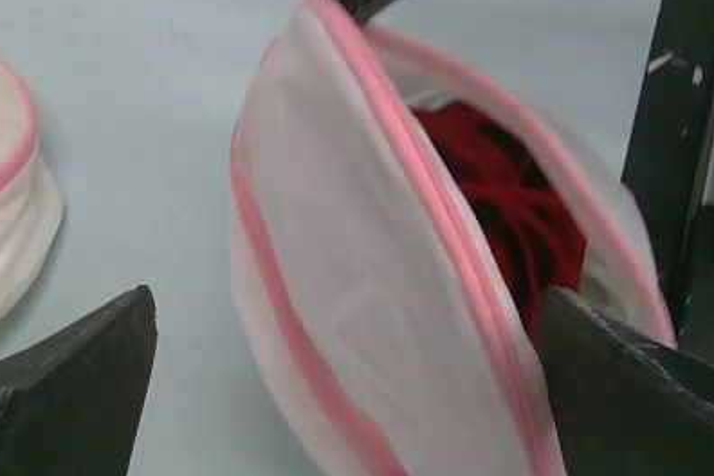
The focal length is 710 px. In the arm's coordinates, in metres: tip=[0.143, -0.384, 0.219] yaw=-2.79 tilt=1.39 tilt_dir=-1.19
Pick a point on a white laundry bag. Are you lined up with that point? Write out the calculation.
White laundry bag: at (329, 238)
Going straight down, the gripper lands at: (360, 344)
Offset right in the picture ≈ -0.005 m
Offset up in the picture ≈ 0.022 m
Picture right, in the arm's axes = (cos(yaw), sin(yaw)) = (cos(-2.79), sin(-2.79)) = (-0.939, -0.344)
Picture up, in the arm's axes = (-sin(yaw), cos(yaw)) = (0.344, -0.939)
Move = offset right × picture right + offset up × picture up = -0.005 × (-0.939, -0.344) + 0.022 × (0.344, -0.939) = (0.012, -0.019) m
Goal = tip + move = (0.143, -0.384) + (0.012, -0.019) = (0.155, -0.403) m
Distance to move = √(0.012² + (-0.019)²) = 0.022 m
Lined up (within 0.02 m)? 0.022 ≥ 0.02, so no
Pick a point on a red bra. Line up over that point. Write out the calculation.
Red bra: at (500, 211)
Going straight down, the gripper lands at: (360, 344)
Offset right in the picture ≈ 0.038 m
Offset up in the picture ≈ 0.047 m
Picture right, in the arm's axes = (cos(yaw), sin(yaw)) = (cos(-2.79), sin(-2.79)) = (-0.939, -0.344)
Picture up, in the arm's axes = (-sin(yaw), cos(yaw)) = (0.344, -0.939)
Move = offset right × picture right + offset up × picture up = 0.038 × (-0.939, -0.344) + 0.047 × (0.344, -0.939) = (-0.020, -0.057) m
Goal = tip + move = (0.143, -0.384) + (-0.020, -0.057) = (0.123, -0.441) m
Distance to move = √((-0.020)² + (-0.057)²) = 0.060 m
Lined up already (within 0.02 m)? 0.060 ≥ 0.02, so no
